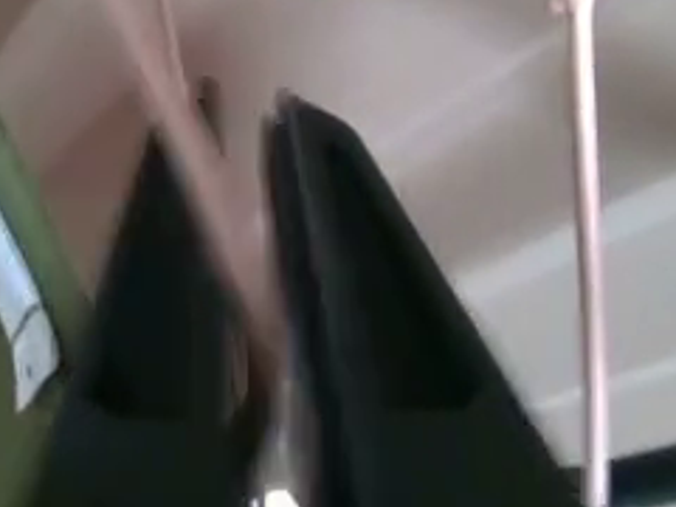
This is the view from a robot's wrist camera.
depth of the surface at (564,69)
50.8 centimeters
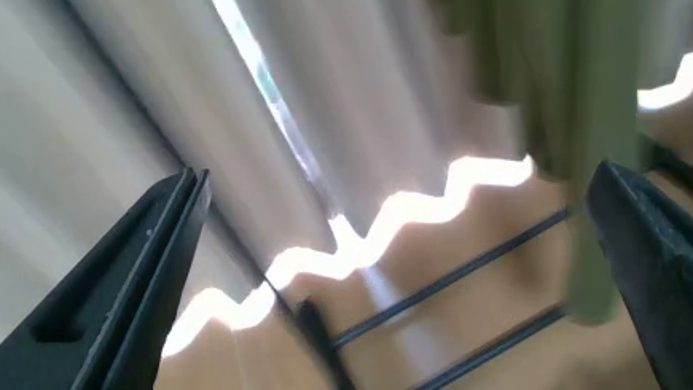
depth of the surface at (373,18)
70.5 centimeters
